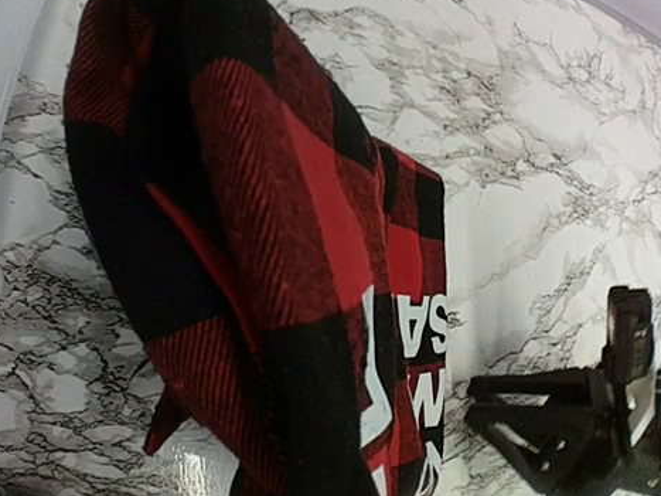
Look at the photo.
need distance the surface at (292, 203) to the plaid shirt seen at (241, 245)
Approximately 1.0cm.
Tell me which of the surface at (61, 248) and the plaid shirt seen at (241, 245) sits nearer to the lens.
The plaid shirt seen at (241, 245) is nearer.
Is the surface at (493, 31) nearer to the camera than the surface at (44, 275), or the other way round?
Should be the surface at (44, 275).
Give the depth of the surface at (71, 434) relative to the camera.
Its depth is about 21.4cm.
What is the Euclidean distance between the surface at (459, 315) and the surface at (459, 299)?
About 1.1cm apart.
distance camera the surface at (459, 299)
It's 32.6cm away.
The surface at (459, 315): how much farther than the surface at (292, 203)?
The surface at (459, 315) sits 25.3cm further back.
